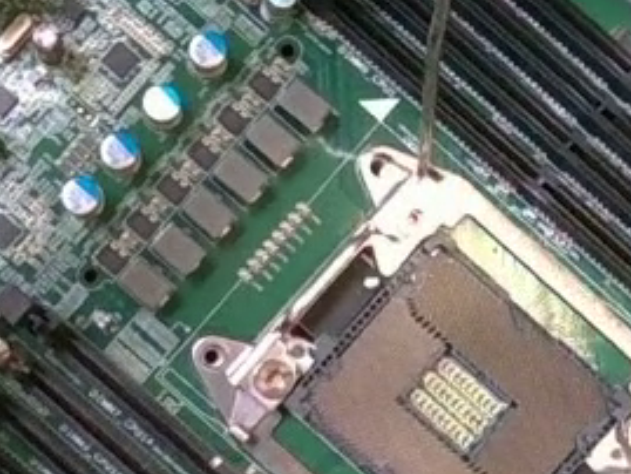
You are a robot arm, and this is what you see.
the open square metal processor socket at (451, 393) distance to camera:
213 mm
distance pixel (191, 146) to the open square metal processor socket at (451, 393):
80 mm
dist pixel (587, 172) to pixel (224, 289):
83 mm
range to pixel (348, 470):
208 mm
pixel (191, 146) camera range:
209 mm
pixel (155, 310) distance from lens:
205 mm
